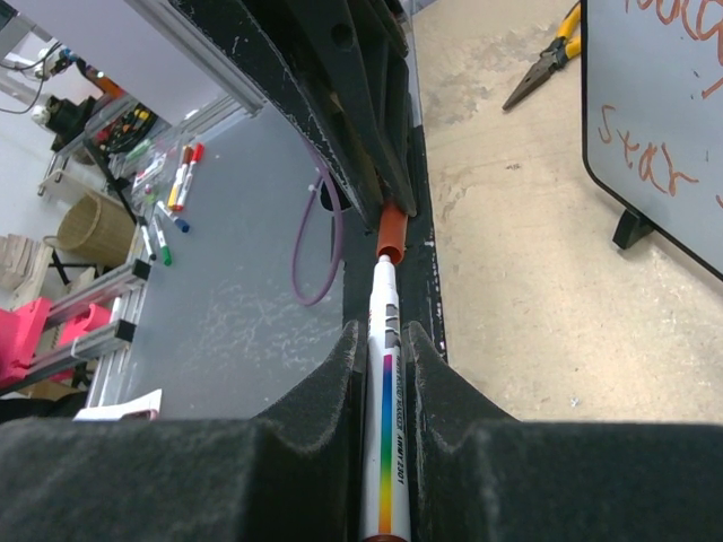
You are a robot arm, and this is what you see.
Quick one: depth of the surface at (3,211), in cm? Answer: Approx. 247.0 cm
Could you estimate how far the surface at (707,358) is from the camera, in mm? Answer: Approx. 304 mm
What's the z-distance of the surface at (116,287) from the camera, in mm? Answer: Approx. 815 mm
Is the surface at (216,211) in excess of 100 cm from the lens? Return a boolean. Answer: False
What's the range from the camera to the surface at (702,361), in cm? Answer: Approx. 30.5 cm
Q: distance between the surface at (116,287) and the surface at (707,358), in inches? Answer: Approx. 31.7 in
